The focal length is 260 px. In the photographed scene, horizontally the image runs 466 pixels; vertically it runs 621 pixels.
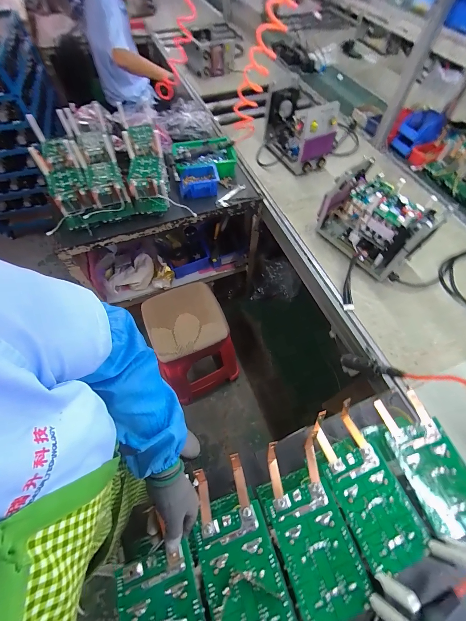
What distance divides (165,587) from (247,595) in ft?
0.398

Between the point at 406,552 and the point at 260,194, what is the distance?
102.6 cm

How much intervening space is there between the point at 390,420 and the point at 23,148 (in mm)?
2034

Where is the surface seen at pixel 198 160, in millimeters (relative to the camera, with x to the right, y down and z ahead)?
(-140, -599, 1050)

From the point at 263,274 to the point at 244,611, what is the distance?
4.364 ft

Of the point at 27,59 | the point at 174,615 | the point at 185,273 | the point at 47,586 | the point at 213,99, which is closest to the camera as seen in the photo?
the point at 47,586

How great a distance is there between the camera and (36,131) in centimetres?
95.0

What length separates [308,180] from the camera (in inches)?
42.50

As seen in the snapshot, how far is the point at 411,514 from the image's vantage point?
16.86 inches

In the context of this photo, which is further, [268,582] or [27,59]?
[27,59]

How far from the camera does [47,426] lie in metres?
0.193

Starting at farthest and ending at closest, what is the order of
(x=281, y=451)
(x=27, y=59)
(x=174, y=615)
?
(x=27, y=59) → (x=281, y=451) → (x=174, y=615)

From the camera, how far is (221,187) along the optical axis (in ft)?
3.495

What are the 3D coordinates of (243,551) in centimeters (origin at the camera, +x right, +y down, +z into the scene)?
(1.7, 37.6, 40.9)

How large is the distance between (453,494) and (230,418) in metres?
0.954

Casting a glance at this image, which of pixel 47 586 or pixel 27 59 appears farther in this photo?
pixel 27 59

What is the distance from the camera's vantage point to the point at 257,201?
100.9 cm

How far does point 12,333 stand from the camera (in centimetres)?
17.3

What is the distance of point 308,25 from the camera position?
180.0 cm

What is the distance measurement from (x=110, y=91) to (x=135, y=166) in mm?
1132

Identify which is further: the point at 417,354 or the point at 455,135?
the point at 455,135

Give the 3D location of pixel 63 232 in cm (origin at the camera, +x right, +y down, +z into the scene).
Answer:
(-60.4, -27.9, 93.9)

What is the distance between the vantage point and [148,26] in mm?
1856
